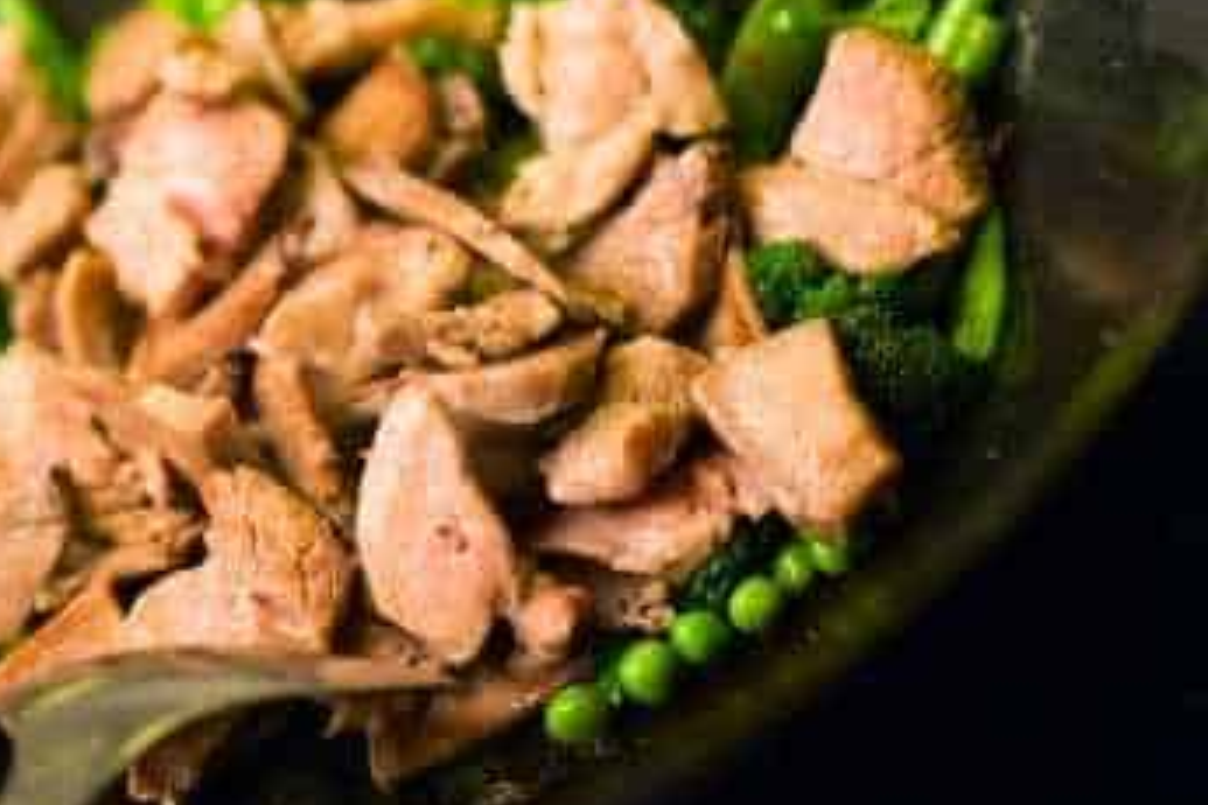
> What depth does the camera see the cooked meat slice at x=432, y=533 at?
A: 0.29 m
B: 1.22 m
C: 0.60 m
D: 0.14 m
C
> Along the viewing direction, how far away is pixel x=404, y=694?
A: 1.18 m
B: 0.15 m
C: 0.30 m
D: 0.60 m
D
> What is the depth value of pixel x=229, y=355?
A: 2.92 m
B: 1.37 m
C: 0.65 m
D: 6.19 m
C
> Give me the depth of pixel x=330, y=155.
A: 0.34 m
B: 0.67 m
B
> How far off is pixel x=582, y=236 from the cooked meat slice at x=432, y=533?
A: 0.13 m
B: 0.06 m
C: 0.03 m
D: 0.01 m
B
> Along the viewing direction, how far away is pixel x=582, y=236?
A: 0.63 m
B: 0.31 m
A
